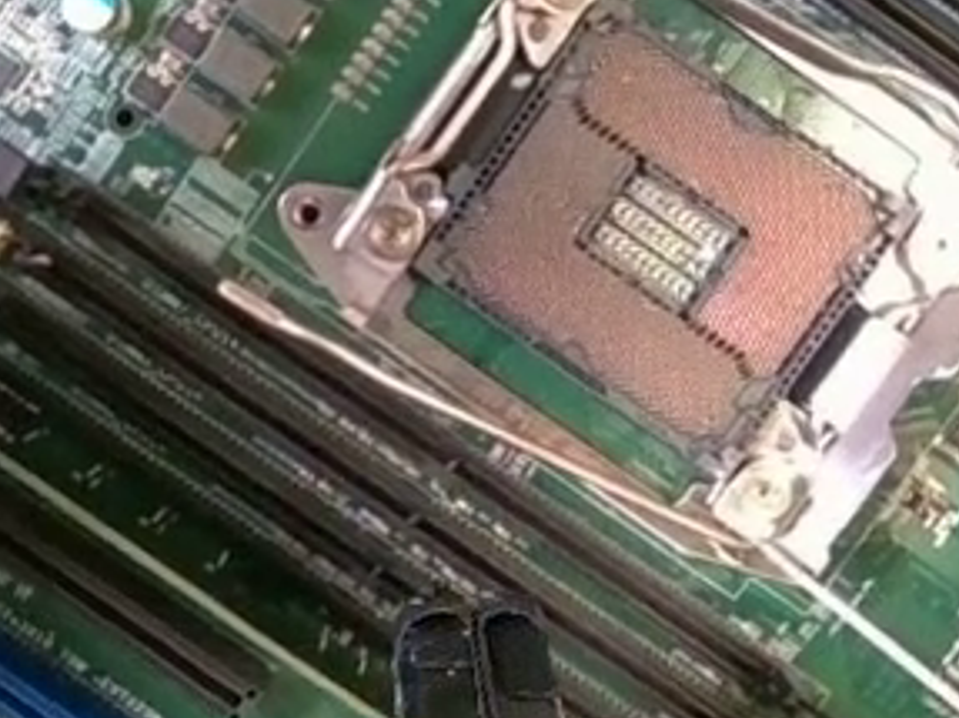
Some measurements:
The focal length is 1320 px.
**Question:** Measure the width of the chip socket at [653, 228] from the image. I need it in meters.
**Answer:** 0.058 meters

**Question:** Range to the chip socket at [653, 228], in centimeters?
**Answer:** 20.5 centimeters

